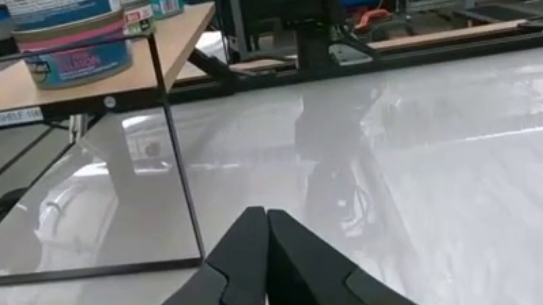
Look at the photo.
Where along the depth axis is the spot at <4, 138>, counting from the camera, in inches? 130.5
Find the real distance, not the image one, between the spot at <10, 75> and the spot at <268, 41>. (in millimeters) 2998
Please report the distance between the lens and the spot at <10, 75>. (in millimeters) 387
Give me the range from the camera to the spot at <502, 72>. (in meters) 0.625
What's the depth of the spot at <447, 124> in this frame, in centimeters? 51.1
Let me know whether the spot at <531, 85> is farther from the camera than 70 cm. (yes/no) no
